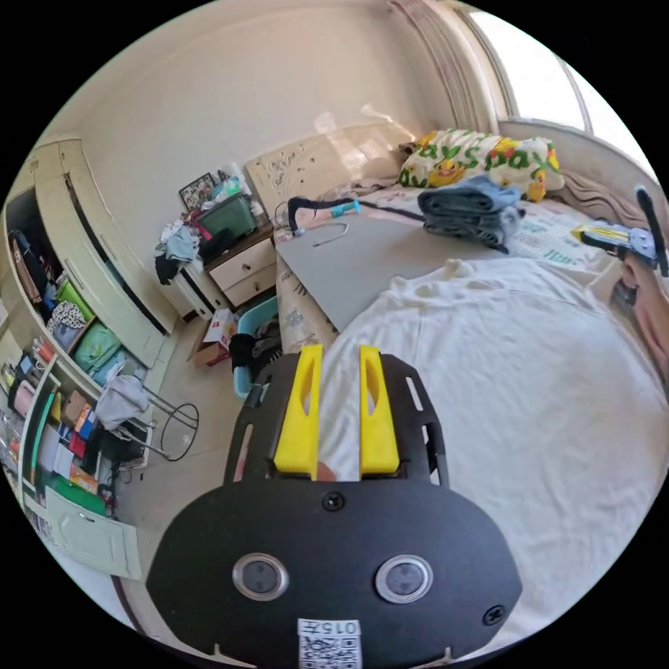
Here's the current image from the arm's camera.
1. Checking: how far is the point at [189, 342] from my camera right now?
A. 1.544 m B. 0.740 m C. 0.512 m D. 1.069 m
A. 1.544 m
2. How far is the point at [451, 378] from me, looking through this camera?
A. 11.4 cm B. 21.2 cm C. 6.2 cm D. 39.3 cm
B. 21.2 cm
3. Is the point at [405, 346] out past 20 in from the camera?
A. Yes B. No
B. No
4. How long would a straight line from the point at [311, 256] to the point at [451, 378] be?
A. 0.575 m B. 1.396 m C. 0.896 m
A. 0.575 m
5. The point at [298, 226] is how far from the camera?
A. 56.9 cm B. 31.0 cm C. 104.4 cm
C. 104.4 cm
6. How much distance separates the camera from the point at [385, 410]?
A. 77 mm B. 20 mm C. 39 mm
A. 77 mm
